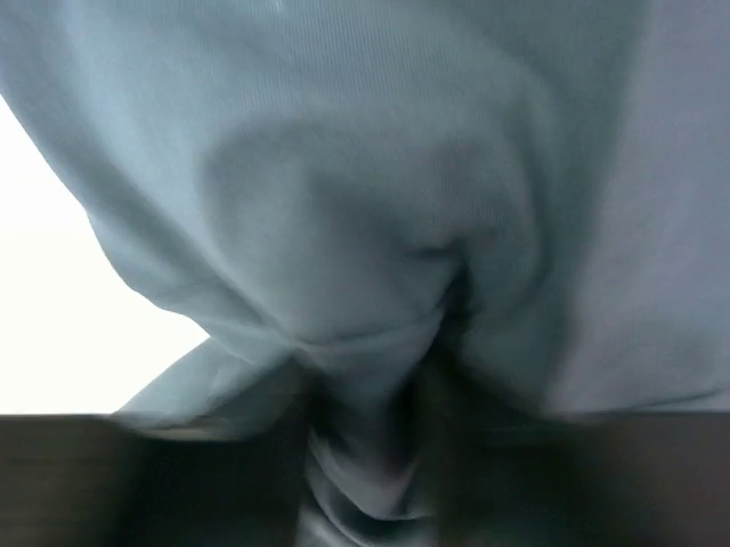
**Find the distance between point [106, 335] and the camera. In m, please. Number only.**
0.166

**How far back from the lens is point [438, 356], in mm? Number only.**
111

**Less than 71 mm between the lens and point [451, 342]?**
no

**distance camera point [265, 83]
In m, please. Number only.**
0.092

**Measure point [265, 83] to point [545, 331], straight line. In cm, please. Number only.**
8.8

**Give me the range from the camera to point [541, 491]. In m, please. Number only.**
0.036

